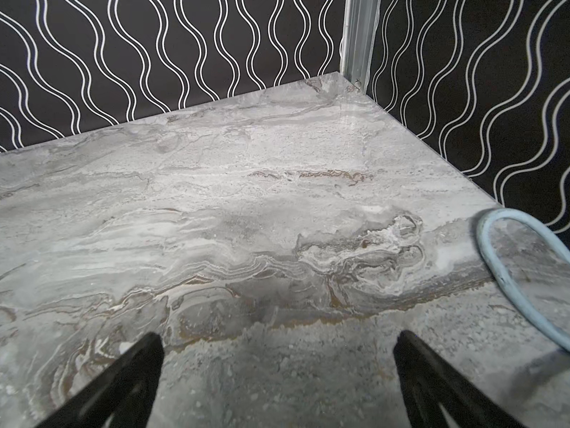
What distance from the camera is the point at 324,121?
12.32 inches

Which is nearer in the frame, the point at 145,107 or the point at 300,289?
the point at 300,289

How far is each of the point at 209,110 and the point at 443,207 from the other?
0.32 m

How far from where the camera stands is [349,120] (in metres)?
0.31

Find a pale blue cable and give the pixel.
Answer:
(494, 270)

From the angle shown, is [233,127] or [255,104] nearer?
[233,127]

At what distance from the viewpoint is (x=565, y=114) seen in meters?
0.17

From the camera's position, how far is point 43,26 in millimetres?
310

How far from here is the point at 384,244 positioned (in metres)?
0.19

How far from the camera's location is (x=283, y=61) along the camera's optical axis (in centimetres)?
43.1

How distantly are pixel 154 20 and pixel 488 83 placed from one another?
0.43 metres

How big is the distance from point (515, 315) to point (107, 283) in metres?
0.28

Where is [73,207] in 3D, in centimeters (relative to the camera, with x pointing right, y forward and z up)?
(-21.8, 24.3, 0.7)

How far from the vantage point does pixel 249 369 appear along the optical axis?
143 millimetres

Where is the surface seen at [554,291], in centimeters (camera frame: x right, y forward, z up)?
(17.5, 15.9, -4.7)

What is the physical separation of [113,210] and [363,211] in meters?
0.24

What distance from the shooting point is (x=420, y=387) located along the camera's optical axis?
86 mm

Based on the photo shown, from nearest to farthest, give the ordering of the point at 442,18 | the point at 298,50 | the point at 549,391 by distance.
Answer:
the point at 549,391 < the point at 442,18 < the point at 298,50
